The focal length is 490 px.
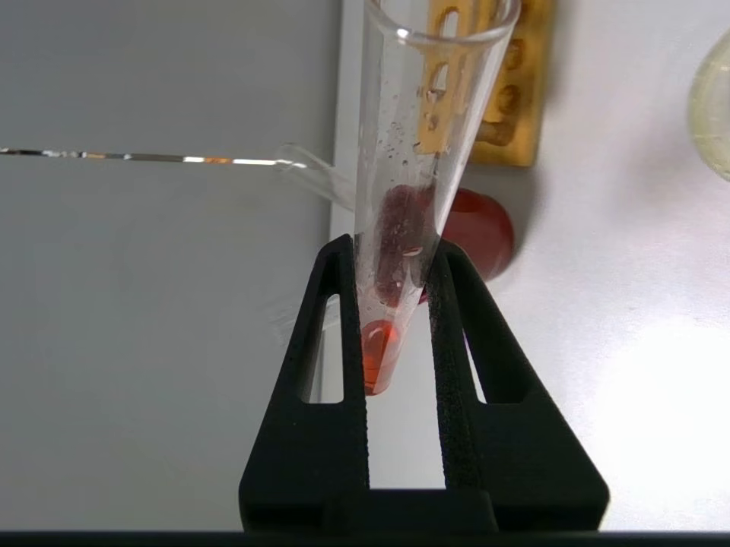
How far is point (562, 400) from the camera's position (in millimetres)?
353

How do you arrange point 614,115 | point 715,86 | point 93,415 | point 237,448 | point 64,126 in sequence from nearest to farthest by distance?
point 715,86 < point 614,115 < point 64,126 < point 93,415 < point 237,448

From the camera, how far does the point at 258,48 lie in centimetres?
42.9

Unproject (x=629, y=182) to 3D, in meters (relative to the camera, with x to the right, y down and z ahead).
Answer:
(0.162, -0.056, 0.304)

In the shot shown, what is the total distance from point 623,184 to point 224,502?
471 millimetres

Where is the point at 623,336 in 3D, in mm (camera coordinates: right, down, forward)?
(165, 41, 318)

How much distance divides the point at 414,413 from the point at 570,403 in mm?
154

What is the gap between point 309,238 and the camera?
0.514 metres

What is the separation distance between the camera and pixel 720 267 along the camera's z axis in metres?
0.276

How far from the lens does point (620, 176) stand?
30.7 cm

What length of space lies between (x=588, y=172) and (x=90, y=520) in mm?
483

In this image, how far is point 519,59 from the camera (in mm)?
331

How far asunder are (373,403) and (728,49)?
39.1 centimetres

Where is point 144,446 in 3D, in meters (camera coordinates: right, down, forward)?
(-0.200, 0.157, 0.436)

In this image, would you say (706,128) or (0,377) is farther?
(0,377)

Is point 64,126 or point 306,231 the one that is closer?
point 64,126

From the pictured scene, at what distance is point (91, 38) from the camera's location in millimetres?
341

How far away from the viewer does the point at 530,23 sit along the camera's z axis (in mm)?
322

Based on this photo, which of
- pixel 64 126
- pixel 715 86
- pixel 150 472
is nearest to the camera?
pixel 715 86

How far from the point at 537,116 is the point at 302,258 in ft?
0.890

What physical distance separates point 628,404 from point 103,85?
1.403 feet

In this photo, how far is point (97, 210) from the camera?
369 mm

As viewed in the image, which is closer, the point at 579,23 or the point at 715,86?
the point at 715,86
